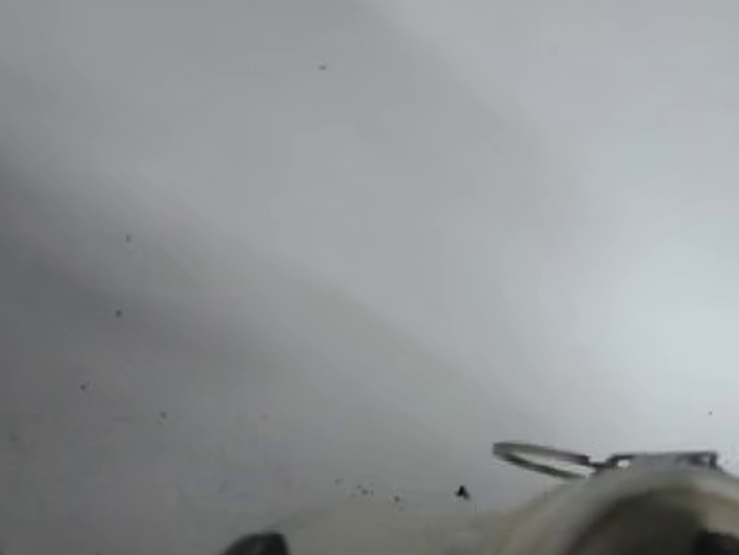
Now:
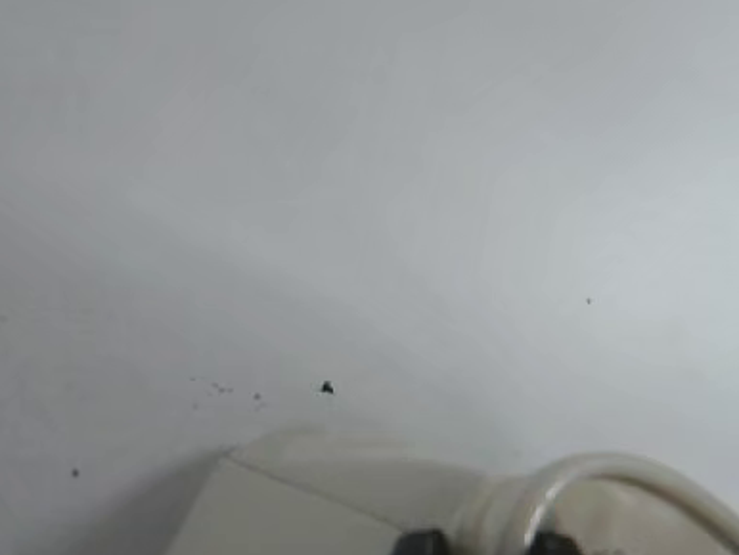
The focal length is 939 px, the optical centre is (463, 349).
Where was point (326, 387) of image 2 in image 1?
[461, 491]
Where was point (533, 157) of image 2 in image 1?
[660, 265]
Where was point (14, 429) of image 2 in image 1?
[164, 529]
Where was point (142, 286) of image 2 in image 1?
[291, 385]
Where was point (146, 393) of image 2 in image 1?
[290, 494]
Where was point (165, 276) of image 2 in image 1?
[313, 376]
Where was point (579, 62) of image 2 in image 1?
[706, 171]
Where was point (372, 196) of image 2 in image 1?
[509, 299]
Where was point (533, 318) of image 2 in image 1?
[656, 427]
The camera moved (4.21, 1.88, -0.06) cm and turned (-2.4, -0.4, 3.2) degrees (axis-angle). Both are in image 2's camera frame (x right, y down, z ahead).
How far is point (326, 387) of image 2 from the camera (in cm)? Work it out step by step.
Match in image 1: (461, 491)
Lens distortion: small
Corrected for the turn = (461, 491) rotated by (2.4, 0.4, -3.2) degrees = (474, 451)
Parallax in x = 474 − 326 = 148 px
Pixels from centre = 474 − 463 = 11 px
Depth = (focal length × move right − pixels from centre × move ahead) / parallax = (939 × 4.21 − 11 × (-0.06)) / 148 = (3953.19 − (-0.66)) / 148 = 3953.85 / 148 = 26.7 cm
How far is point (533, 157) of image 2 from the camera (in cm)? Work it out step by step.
Match in image 1: (660, 265)
Lens distortion: small
Corrected for the turn = (660, 265) rotated by (2.4, 0.4, -3.2) degrees = (662, 214)
Parallax in x = 662 − 533 = 129 px
Pixels from centre = 662 − 463 = 199 px
Depth = (focal length × move right − pixels from centre × move ahead) / parallax = (939 × 4.21 − 199 × (-0.06)) / 129 = (3953.19 − (-11.94)) / 129 = 3965.13 / 129 = 30.7 cm
